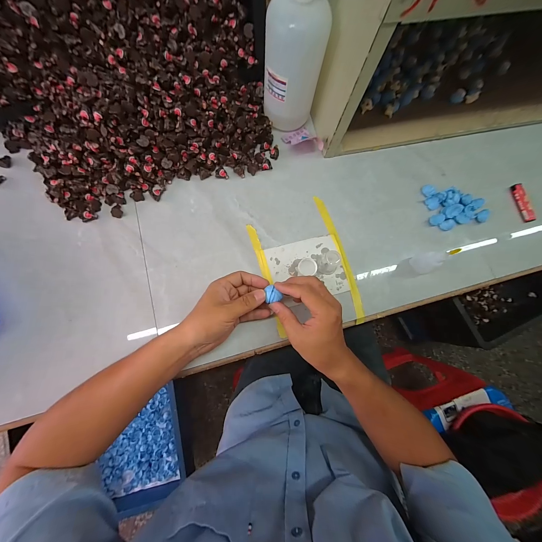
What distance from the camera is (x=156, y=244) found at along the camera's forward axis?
398 millimetres

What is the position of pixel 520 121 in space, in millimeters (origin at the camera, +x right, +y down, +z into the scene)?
(512, -306, 467)

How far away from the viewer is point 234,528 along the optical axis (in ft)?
0.835

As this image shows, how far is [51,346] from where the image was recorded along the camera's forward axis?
35.5cm

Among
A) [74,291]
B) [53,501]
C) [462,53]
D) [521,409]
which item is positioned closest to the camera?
[53,501]

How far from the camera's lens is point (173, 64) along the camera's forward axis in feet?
1.224

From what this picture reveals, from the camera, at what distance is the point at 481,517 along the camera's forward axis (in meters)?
0.264

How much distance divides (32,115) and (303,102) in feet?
1.518

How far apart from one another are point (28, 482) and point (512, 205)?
0.839 m

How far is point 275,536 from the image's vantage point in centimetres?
25.1

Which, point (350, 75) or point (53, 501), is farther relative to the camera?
point (350, 75)

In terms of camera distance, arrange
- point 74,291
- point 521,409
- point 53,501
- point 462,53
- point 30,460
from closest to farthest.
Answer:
point 53,501
point 30,460
point 74,291
point 462,53
point 521,409

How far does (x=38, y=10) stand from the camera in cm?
34.7

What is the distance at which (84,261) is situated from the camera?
38.3 cm

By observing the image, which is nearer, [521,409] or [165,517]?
[165,517]

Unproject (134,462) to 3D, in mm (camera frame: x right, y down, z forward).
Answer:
(-476, 671, 798)

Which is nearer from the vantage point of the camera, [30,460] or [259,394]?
[30,460]

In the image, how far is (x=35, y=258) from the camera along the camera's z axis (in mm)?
375

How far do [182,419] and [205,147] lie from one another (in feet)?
3.375

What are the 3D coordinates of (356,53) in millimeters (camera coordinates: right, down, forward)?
(109, -280, 293)

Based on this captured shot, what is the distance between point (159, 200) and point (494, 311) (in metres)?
1.094

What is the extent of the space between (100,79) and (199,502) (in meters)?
0.612

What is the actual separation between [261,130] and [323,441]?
1.893 ft
